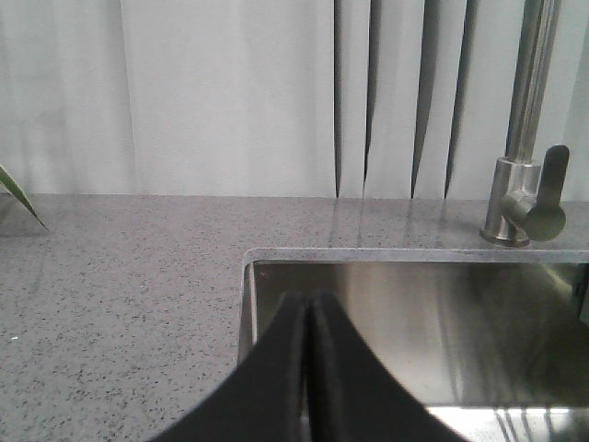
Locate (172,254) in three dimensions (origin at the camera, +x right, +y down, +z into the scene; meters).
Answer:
(-0.112, 0.053, 0.455)

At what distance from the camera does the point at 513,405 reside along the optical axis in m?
0.538

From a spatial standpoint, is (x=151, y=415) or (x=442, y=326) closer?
(x=151, y=415)

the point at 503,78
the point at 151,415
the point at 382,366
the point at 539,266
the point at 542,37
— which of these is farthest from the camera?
the point at 503,78

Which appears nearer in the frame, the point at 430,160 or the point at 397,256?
the point at 397,256

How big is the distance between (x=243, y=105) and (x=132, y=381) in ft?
1.319

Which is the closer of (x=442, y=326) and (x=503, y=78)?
(x=442, y=326)

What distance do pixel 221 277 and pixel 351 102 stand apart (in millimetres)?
315

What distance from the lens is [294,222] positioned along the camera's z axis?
54.7cm

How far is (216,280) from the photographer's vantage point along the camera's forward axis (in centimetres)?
40.7

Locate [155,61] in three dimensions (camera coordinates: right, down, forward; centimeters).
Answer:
(-16.3, -17.9, 58.1)

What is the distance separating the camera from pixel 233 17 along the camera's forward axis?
57.0cm

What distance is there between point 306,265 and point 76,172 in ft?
1.156

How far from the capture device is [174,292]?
0.385 m

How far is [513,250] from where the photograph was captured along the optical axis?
1.585ft

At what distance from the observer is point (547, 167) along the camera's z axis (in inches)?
16.63

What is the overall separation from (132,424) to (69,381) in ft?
0.193

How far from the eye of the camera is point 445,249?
48.5 cm

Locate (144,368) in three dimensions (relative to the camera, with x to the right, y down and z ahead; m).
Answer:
(-0.090, 0.108, 0.295)

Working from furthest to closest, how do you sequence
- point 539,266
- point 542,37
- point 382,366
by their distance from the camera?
point 539,266 > point 542,37 > point 382,366

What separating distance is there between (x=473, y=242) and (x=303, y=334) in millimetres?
462

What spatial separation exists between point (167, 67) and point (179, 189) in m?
0.162

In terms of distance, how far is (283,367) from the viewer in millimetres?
75
